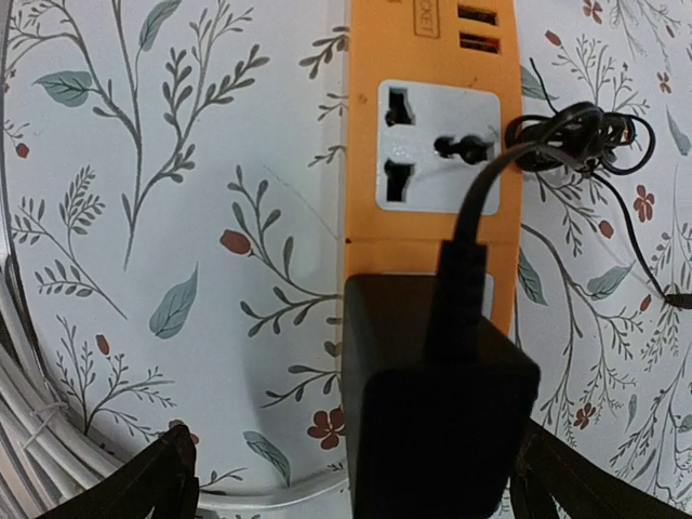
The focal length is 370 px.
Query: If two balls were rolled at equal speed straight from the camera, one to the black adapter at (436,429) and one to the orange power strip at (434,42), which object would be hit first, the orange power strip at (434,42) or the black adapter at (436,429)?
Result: the black adapter
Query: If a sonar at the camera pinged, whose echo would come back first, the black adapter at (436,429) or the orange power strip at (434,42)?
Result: the black adapter
